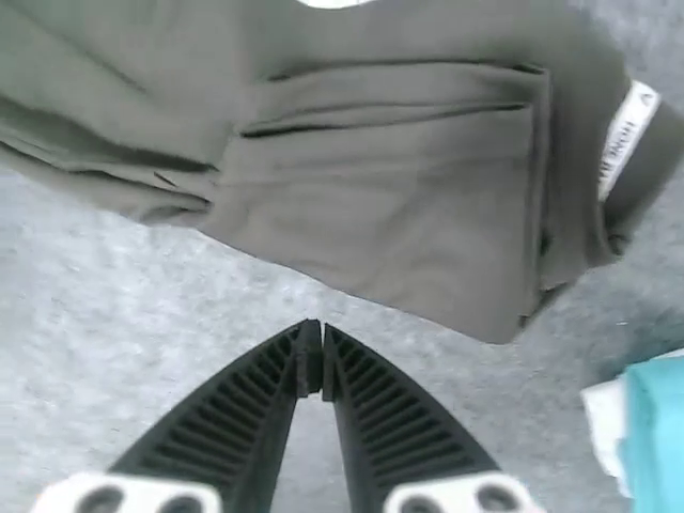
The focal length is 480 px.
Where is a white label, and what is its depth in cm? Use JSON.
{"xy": [625, 133], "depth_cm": 18.8}
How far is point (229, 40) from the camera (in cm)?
18.2
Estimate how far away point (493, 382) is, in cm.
24.1
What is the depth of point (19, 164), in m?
0.195
